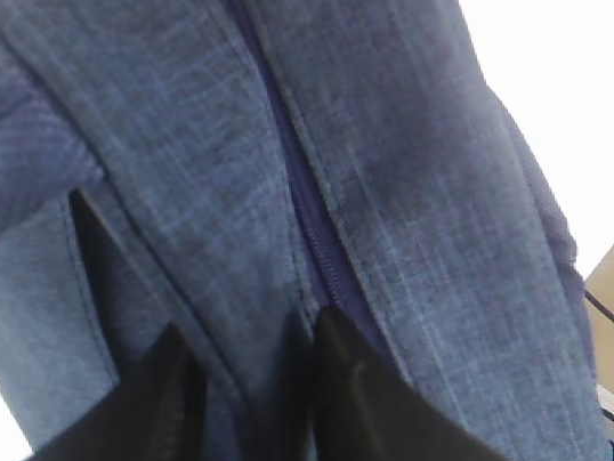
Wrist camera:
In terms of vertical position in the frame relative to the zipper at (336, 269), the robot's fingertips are further down.
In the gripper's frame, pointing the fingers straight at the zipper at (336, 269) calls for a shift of 1.5 centimeters to the right and 2.0 centimeters up.
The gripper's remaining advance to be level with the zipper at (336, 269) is 0.5 centimeters.
